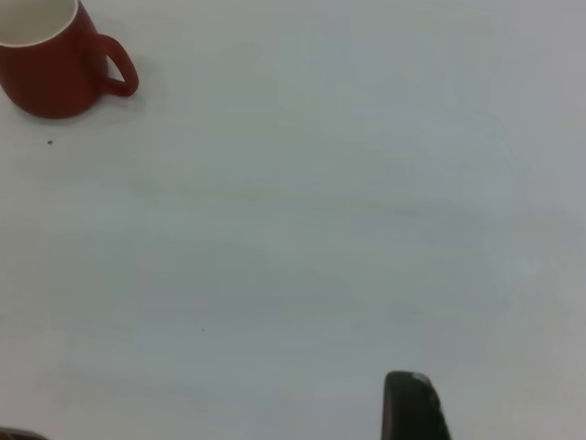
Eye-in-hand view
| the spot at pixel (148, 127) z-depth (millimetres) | 598 |
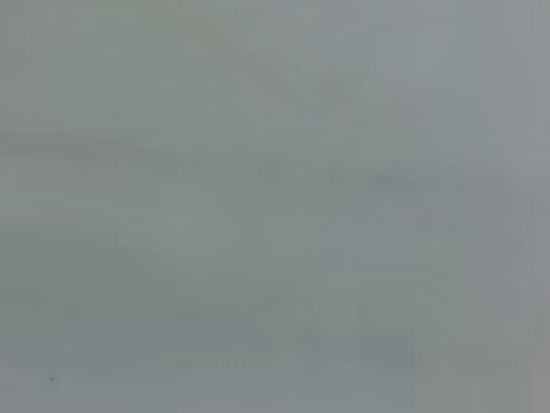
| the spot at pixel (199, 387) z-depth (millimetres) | 495 |
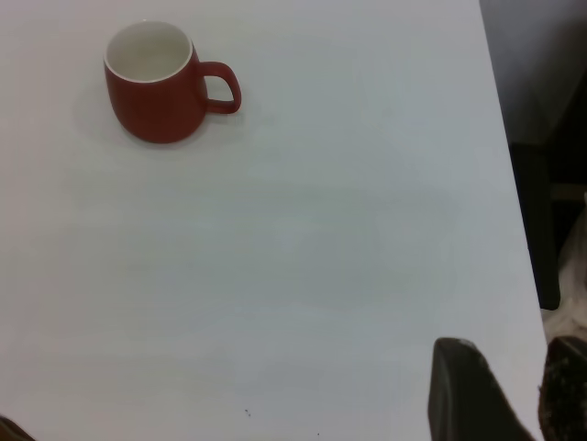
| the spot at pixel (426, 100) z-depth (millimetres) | 613 |
